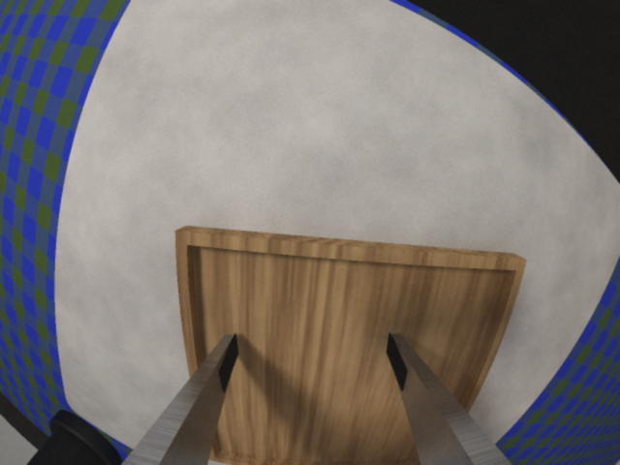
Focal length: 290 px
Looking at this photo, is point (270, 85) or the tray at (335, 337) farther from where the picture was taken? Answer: the tray at (335, 337)
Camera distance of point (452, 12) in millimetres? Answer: 852 millimeters
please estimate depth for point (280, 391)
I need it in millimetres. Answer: 150 millimeters
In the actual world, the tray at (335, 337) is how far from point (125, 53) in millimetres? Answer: 191 millimeters
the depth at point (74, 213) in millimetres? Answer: 133 millimeters
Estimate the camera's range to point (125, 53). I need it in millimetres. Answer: 113 millimeters
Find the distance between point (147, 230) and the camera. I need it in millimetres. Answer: 134 millimeters
